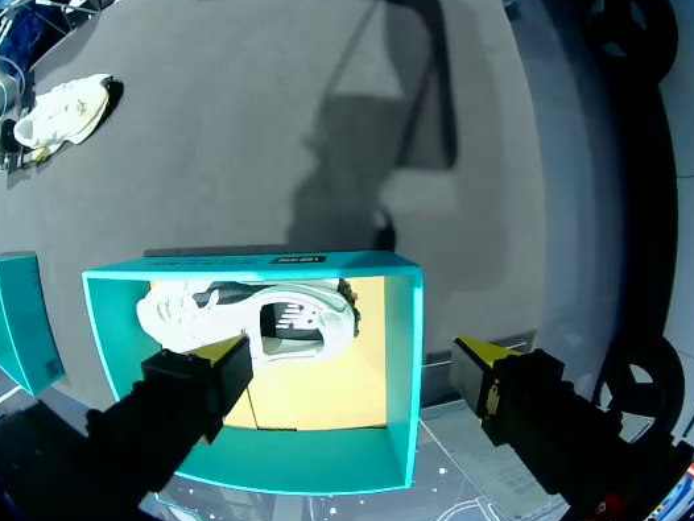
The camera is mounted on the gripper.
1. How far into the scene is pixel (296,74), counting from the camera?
32.4 cm
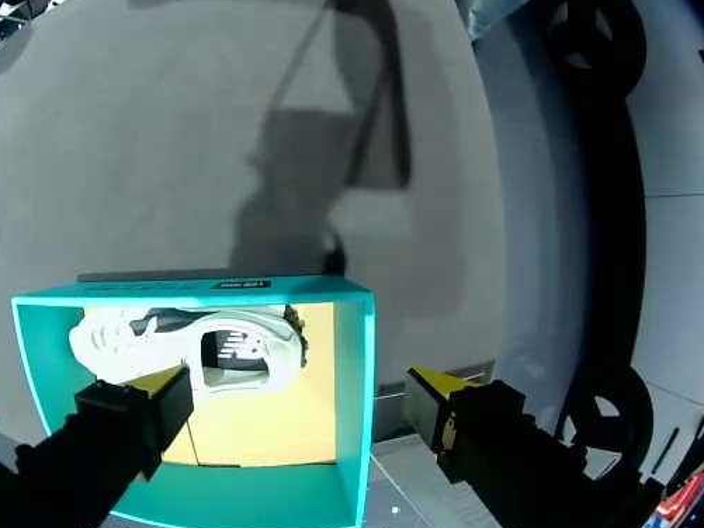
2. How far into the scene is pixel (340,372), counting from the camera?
34.0 cm
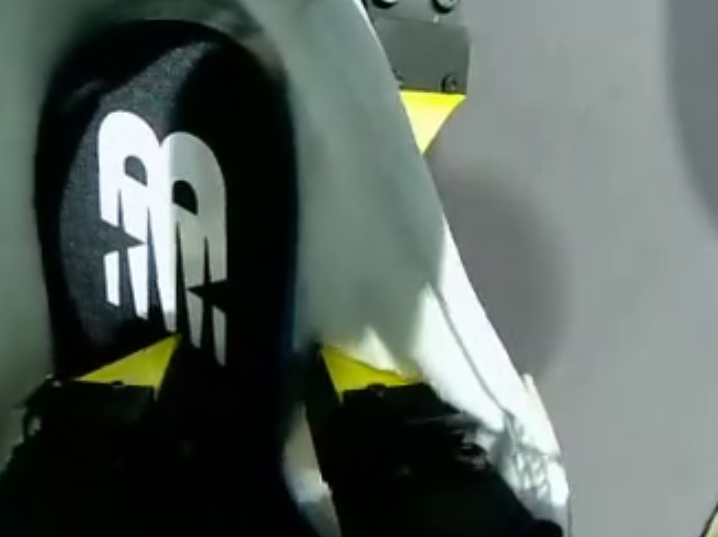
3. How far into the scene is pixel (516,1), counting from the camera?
14.4 cm
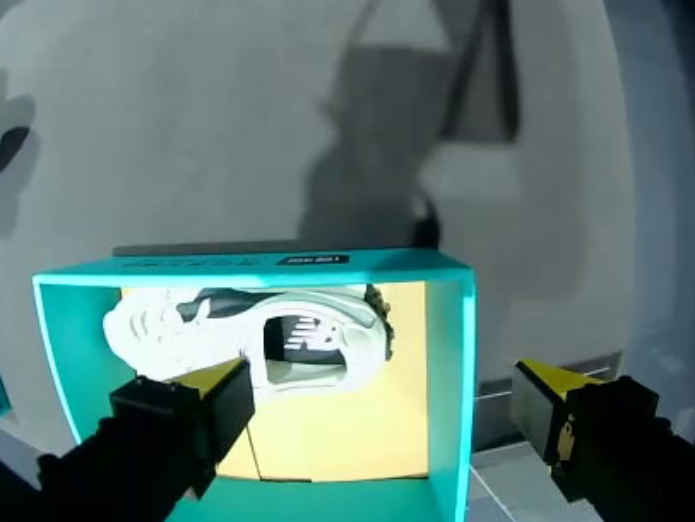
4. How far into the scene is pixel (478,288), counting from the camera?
36.4 cm
